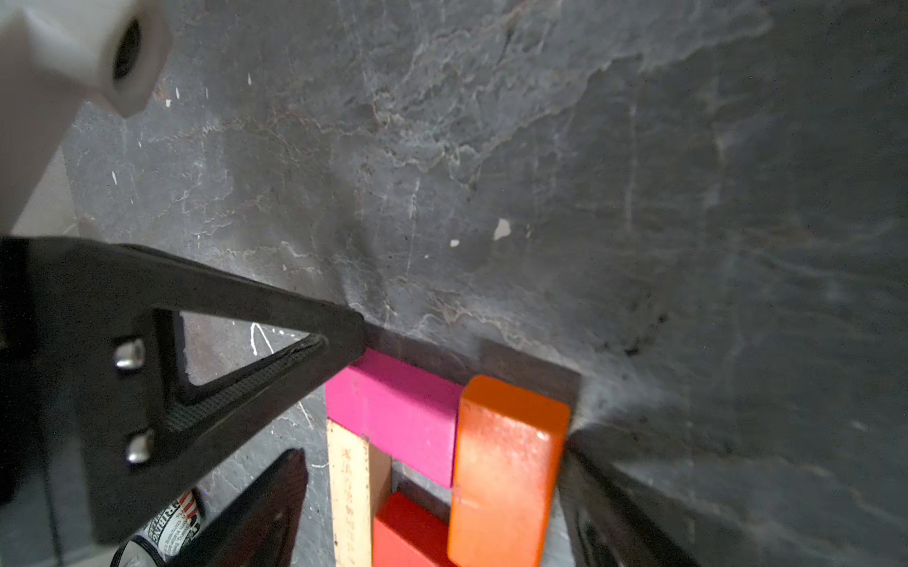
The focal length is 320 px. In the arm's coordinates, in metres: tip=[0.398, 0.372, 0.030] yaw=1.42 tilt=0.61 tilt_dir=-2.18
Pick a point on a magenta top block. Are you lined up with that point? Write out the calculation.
Magenta top block: at (392, 408)
Where the gripper would land if lowered vertically: (448, 453)
Error right in the picture ≈ -0.022 m
Error up in the picture ≈ 0.008 m
Picture right, in the arm's axes = (cos(yaw), sin(yaw)) = (cos(1.42), sin(1.42)) = (0.150, 0.989)
Picture up, in the arm's axes = (-sin(yaw), cos(yaw)) = (-0.989, 0.150)
Move = error right × picture right + error up × picture up = -0.022 × (0.150, 0.989) + 0.008 × (-0.989, 0.150) = (-0.011, -0.021) m
Goal = tip + move = (0.398, 0.372) + (-0.011, -0.021) = (0.387, 0.351) m
Distance to move = √((-0.011)² + (-0.021)²) = 0.024 m
Lined up (within 0.02 m)? 0.024 ≥ 0.02, so no
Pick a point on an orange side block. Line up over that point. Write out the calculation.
Orange side block: at (506, 456)
Where the gripper would land if lowered vertically: (448, 453)
Error right in the picture ≈ 0.019 m
Error up in the picture ≈ 0.008 m
Picture right, in the arm's axes = (cos(yaw), sin(yaw)) = (cos(1.42), sin(1.42)) = (0.150, 0.989)
Picture up, in the arm's axes = (-sin(yaw), cos(yaw)) = (-0.989, 0.150)
Move = error right × picture right + error up × picture up = 0.019 × (0.150, 0.989) + 0.008 × (-0.989, 0.150) = (-0.005, 0.020) m
Goal = tip + move = (0.398, 0.372) + (-0.005, 0.020) = (0.393, 0.392) m
Distance to move = √((-0.005)² + 0.020²) = 0.021 m
Lined up already (within 0.02 m)? 0.021 ≥ 0.02, so no
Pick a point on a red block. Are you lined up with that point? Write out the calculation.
Red block: at (408, 529)
Where the gripper would land if lowered vertically: (448, 453)
Error right in the picture ≈ -0.022 m
Error up in the picture ≈ -0.045 m
Picture right, in the arm's axes = (cos(yaw), sin(yaw)) = (cos(1.42), sin(1.42)) = (0.150, 0.989)
Picture up, in the arm's axes = (-sin(yaw), cos(yaw)) = (-0.989, 0.150)
Move = error right × picture right + error up × picture up = -0.022 × (0.150, 0.989) + (-0.045) × (-0.989, 0.150) = (0.041, -0.029) m
Goal = tip + move = (0.398, 0.372) + (0.041, -0.029) = (0.439, 0.343) m
Distance to move = √(0.041² + (-0.029)²) = 0.050 m
Lined up (within 0.02 m)? 0.050 ≥ 0.02, so no
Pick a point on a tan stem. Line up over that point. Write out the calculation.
Tan stem: at (346, 491)
Where the gripper would land if lowered vertically: (448, 453)
Error right in the picture ≈ -0.051 m
Error up in the picture ≈ -0.040 m
Picture right, in the arm's axes = (cos(yaw), sin(yaw)) = (cos(1.42), sin(1.42)) = (0.150, 0.989)
Picture up, in the arm's axes = (-sin(yaw), cos(yaw)) = (-0.989, 0.150)
Move = error right × picture right + error up × picture up = -0.051 × (0.150, 0.989) + (-0.040) × (-0.989, 0.150) = (0.032, -0.056) m
Goal = tip + move = (0.398, 0.372) + (0.032, -0.056) = (0.430, 0.316) m
Distance to move = √(0.032² + (-0.056)²) = 0.064 m
Lined up already (within 0.02 m)? 0.064 ≥ 0.02, so no
